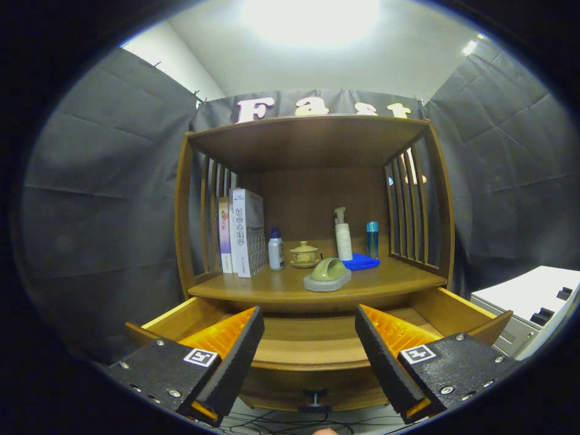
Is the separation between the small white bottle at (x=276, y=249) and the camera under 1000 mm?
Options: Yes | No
Yes
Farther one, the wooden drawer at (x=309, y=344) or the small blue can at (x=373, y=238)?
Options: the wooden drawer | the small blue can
the small blue can
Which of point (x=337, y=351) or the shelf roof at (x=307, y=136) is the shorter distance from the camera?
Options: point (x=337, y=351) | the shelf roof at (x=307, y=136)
point (x=337, y=351)
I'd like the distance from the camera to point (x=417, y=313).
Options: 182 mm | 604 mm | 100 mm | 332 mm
332 mm
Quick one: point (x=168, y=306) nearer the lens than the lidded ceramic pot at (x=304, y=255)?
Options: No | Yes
No
